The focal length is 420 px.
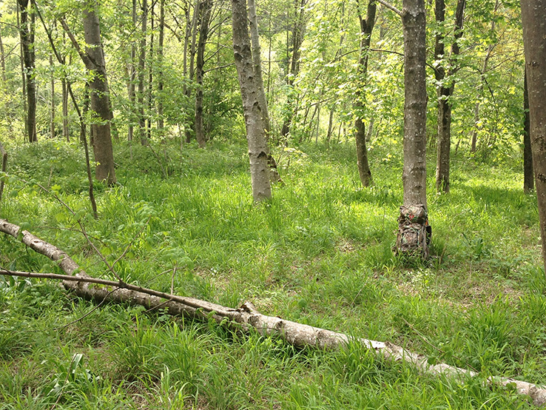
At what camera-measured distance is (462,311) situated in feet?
12.5

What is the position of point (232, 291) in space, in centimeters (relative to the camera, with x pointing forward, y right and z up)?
(432, -41, -89)

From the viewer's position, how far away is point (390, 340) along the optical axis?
3.49 m

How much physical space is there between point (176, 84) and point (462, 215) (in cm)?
970

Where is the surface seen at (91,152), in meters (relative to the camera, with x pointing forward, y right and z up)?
(13.33, -5.62, 1.63)

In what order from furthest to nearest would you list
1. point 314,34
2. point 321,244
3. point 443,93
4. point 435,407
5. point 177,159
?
point 177,159, point 443,93, point 314,34, point 321,244, point 435,407

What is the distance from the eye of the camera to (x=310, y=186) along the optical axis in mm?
8593

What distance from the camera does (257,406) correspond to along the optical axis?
8.96 ft

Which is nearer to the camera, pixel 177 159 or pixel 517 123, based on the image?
pixel 517 123

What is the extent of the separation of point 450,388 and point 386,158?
24.7 ft

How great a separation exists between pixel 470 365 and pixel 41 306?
12.5 ft

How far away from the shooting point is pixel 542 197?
2033 millimetres

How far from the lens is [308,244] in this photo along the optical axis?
5.56 metres

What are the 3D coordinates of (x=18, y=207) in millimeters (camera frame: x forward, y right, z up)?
(6751, -3963, -47)

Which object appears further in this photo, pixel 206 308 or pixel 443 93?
pixel 443 93

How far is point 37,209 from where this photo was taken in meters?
6.72

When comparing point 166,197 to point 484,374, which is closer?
point 484,374

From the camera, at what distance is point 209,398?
2847 mm

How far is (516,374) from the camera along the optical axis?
9.90ft

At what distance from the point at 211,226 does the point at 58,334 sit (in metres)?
2.87

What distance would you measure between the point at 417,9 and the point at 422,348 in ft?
12.8

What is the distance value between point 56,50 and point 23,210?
2.55m

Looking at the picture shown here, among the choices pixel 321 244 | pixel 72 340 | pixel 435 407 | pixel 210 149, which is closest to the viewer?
pixel 435 407
